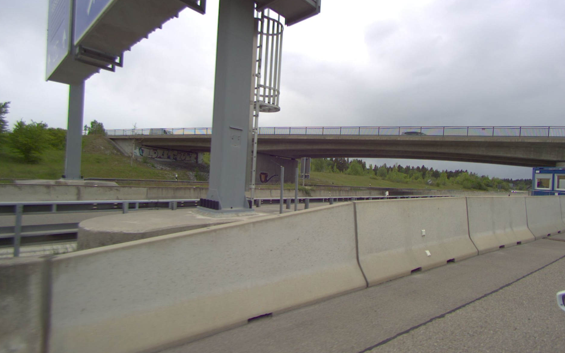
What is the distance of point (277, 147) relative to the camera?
46215 mm

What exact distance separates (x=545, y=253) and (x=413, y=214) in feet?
12.6

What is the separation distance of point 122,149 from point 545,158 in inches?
2584

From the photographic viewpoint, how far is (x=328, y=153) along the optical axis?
4884cm

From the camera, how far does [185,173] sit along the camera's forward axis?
164 ft

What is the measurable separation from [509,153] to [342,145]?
19.8 m

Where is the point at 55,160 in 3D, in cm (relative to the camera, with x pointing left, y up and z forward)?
(3206, 221, 4233)

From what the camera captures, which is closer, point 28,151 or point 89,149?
point 28,151

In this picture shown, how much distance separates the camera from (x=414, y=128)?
36692 millimetres

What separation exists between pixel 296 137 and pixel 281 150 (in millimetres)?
9085

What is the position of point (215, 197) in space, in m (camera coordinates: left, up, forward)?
(1.29, -0.40, 5.70)

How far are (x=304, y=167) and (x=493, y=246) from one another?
24170mm

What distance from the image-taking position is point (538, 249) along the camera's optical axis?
21.8 ft

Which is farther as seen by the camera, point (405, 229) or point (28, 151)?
point (28, 151)

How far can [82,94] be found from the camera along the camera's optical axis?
16.6 m

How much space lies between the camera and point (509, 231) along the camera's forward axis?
291 inches

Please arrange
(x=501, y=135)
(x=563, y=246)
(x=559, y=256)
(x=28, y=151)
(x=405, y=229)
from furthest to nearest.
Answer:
(x=28, y=151) > (x=501, y=135) > (x=563, y=246) > (x=559, y=256) > (x=405, y=229)

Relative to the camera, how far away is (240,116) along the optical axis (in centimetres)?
596

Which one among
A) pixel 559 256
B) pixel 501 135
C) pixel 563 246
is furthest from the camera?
pixel 501 135

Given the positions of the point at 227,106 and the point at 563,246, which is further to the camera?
the point at 563,246

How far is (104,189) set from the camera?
1691 centimetres

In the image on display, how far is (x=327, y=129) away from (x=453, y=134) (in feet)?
50.5

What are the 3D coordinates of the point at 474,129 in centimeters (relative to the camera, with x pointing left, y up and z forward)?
(-2241, 522, 3423)
